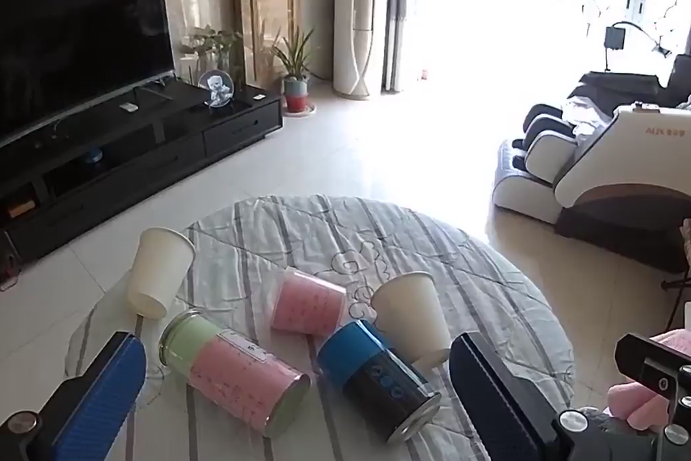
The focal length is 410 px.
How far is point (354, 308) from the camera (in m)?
0.456
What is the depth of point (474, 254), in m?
0.515
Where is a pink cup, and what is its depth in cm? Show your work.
Location: (309, 305)
Edge pixels: (276, 296), (342, 318)
Span in pixels = sqrt((342 - 276)^2 + (318 - 296)^2) = 70 px
Actual span ≈ 6.9 cm
Depth = focal length * actual span / span in pixels = 410 * 6.9 / 70 = 40.4 cm
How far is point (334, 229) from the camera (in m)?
0.564
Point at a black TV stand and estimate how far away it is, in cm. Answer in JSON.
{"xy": [71, 175], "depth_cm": 157.6}
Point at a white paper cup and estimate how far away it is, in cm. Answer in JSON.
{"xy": [164, 259], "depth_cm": 44.5}
